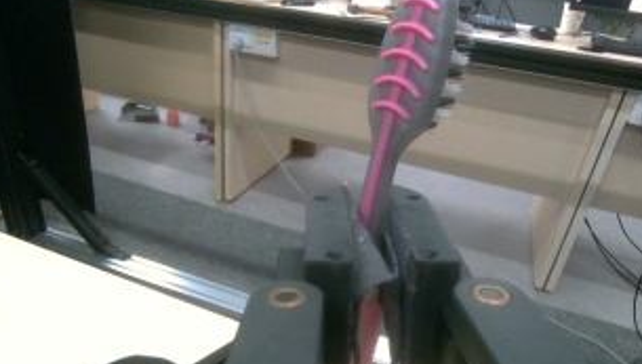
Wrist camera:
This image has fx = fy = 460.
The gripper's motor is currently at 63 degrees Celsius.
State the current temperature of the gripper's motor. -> 63 degrees Celsius
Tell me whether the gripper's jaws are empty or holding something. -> The gripper's jaws are holding something.
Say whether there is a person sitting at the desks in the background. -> No, nobody is sitting at the desks.
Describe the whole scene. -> A dark gripper holds a grey toothbrush with pink ridges, its head pointing up. Behind it is an office-like room with wood-coloured desks, a grey floor and some cables. A pale surface and a metal rail are visible at the lower left.
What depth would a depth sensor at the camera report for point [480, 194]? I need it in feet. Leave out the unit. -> 6.6
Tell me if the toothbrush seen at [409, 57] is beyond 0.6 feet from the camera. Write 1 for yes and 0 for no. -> 0
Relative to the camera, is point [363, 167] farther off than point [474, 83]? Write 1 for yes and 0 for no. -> 1
